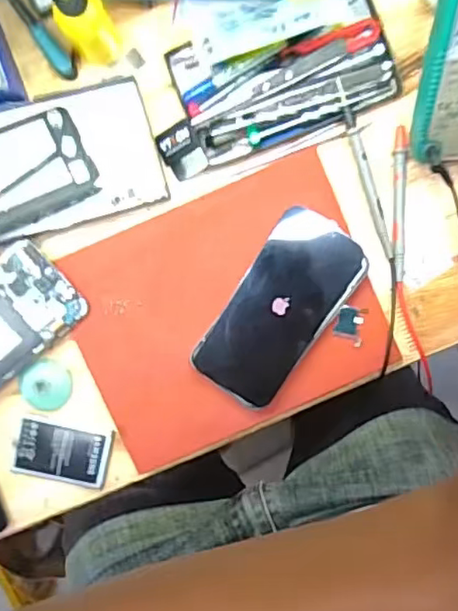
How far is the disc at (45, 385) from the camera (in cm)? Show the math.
Endpoints: (18, 385), (73, 385)
Actual size ≈ 4.6 cm
Apparent size = 73 - 18 = 55 px
Focal length ≈ 620 px
Distance = focal length * actual size / apparent size = 620 * 4.6 / 55 = 51.9 cm
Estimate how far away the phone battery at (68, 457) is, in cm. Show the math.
Endpoints: (15, 444), (108, 464)
Actual size ≈ 8.2 cm
Apparent size = sqrt((108 - 15)^2 + (464 - 444)^2) = 95 px
Distance = focal length * actual size / apparent size = 620 * 8.2 / 95 = 53.5 cm
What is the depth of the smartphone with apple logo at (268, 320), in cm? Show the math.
Endpoints: (339, 225), (218, 387)
Actual size ≈ 16.8 cm
Apparent size = sqrt((339 - 218)^2 + (387 - 225)^2) = 202 px
Distance = focal length * actual size / apparent size = 620 * 16.8 / 202 = 51.6 cm
